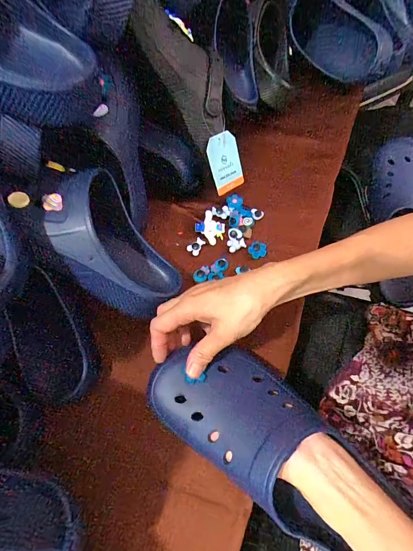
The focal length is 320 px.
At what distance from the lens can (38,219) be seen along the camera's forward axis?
343mm

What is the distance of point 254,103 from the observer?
0.497 metres

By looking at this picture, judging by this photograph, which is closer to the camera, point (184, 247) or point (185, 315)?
point (185, 315)

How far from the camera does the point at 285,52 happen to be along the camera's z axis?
0.627 metres

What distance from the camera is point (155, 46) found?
1.242 ft

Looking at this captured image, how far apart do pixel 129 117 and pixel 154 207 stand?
4.81 inches

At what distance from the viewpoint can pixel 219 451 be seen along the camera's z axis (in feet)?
0.924

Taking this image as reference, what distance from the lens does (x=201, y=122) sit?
1.409 ft

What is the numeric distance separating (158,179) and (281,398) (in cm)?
33.8

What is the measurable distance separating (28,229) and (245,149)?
388mm

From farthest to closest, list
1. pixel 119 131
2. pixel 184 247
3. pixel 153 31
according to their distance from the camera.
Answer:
1. pixel 184 247
2. pixel 119 131
3. pixel 153 31

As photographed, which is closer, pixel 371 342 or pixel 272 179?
pixel 371 342

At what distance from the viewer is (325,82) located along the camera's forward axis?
1.912 ft

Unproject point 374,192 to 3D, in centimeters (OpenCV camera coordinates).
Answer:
(32.9, -16.1, 61.6)

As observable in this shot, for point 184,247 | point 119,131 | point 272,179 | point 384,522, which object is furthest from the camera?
point 272,179

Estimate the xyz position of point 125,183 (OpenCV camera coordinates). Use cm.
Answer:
(-11.7, -13.2, 45.5)

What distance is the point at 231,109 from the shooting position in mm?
503

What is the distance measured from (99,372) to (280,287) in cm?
24.8

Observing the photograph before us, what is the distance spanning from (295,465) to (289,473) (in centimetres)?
1.0

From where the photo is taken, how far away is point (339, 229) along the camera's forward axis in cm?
68.0

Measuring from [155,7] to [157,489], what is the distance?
547 mm

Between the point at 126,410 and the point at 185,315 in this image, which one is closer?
the point at 185,315

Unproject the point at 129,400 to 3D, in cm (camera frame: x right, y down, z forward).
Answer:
(-9.4, 15.3, 38.8)
